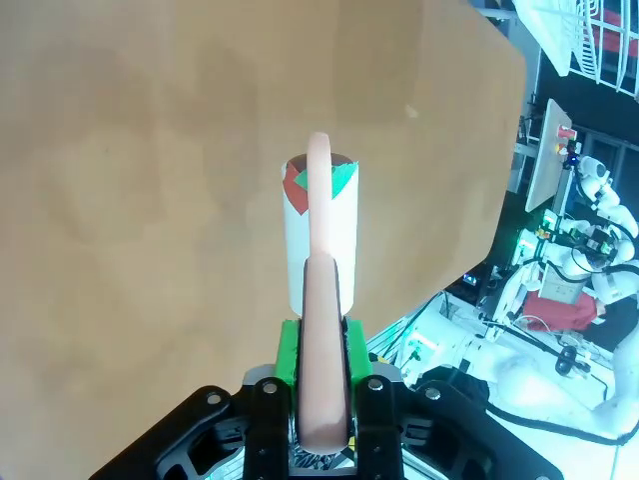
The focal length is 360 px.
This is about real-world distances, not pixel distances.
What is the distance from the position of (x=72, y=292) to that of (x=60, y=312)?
20 millimetres

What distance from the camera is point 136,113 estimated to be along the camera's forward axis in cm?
22.3

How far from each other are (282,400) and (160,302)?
215 millimetres

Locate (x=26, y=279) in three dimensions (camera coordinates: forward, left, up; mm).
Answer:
(197, 209, -24)

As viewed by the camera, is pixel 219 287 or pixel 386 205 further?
pixel 386 205

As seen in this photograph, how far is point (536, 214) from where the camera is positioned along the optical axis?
1.999 m

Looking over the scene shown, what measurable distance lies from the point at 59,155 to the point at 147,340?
0.584 feet

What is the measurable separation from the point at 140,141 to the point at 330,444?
0.756 ft

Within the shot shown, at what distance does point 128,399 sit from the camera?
293 mm

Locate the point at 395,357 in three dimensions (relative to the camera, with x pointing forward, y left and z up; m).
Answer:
(0.955, -0.213, -0.309)

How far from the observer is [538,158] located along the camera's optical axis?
5.021ft

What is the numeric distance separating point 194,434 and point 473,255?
904mm

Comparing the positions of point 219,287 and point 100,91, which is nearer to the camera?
point 100,91

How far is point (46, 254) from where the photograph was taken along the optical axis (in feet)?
0.673

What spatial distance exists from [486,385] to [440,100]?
0.743 metres

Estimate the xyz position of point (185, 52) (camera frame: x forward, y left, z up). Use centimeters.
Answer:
(23.0, 9.9, 14.3)

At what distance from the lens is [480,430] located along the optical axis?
0.315 feet

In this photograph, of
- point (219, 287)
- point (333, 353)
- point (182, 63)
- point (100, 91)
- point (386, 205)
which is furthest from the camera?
point (386, 205)

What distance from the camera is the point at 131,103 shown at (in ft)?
0.712

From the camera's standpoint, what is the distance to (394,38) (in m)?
0.385

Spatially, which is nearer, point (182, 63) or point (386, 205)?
point (182, 63)

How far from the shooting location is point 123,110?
21.5 cm

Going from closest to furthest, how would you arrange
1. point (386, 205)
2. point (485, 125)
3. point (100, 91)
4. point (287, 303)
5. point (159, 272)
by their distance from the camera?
point (100, 91)
point (159, 272)
point (287, 303)
point (386, 205)
point (485, 125)
